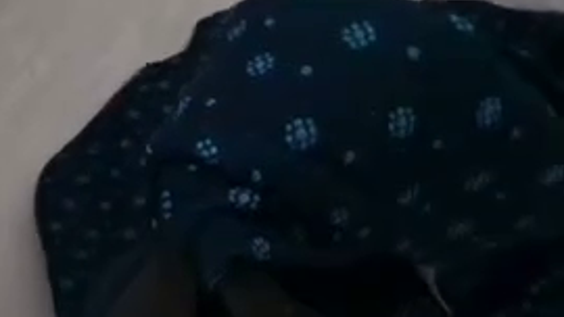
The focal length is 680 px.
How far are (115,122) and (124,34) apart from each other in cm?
6.8

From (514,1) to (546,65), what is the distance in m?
0.166

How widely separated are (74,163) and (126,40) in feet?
0.294

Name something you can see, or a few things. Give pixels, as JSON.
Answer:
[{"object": "navy garment", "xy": [214, 251]}]

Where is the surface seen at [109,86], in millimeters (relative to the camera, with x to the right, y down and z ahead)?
(-94, -39, 358)

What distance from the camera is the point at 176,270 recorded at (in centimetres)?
9.4

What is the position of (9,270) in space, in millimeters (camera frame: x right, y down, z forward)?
(-127, 52, 298)

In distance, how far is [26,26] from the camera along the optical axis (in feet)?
1.173

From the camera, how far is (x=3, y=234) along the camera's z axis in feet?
0.999

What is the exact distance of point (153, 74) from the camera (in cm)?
35.1

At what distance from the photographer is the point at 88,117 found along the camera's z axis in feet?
1.134

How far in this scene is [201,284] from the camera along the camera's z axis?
89mm

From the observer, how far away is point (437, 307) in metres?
0.324

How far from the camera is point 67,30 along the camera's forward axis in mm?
365
